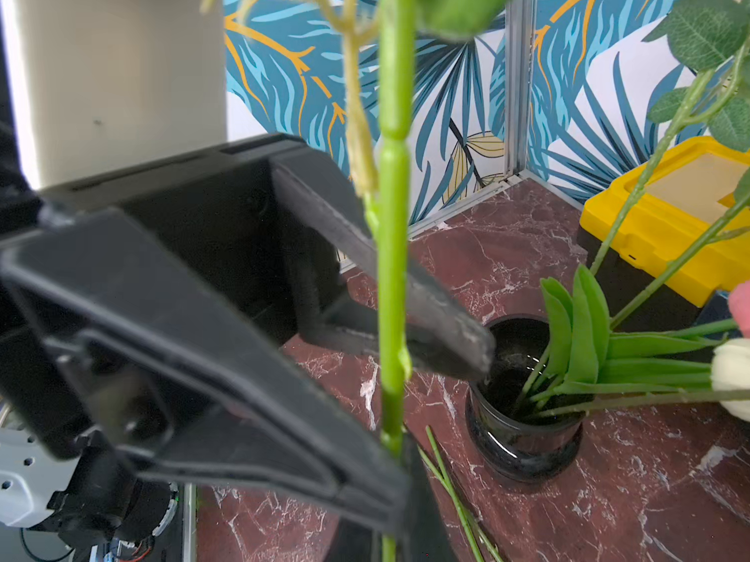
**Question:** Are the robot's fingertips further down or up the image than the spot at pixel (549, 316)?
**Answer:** down

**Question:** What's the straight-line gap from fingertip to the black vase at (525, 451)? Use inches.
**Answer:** around 9.3 in

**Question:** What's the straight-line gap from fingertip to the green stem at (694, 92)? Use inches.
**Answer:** around 10.1 in

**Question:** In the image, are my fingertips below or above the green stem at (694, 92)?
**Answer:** below

